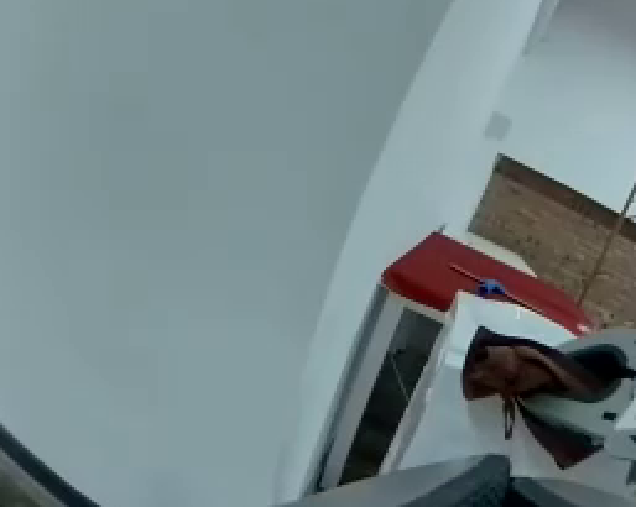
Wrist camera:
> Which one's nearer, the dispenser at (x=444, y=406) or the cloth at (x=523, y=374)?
The cloth
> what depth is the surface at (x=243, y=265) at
Approximately 53.9cm
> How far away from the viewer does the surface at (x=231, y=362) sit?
Approximately 57.5cm
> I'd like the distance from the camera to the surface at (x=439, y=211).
Approximately 163.4cm
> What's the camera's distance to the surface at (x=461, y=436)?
Approximately 32.6cm
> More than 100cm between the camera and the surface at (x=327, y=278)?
No
